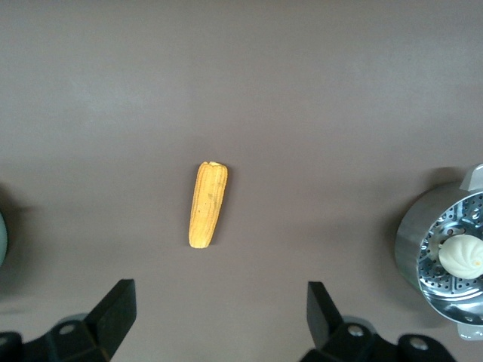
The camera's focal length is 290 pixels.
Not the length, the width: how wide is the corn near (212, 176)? Somewhere near 1.9 inches.
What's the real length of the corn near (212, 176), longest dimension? Approximately 6.1 inches.
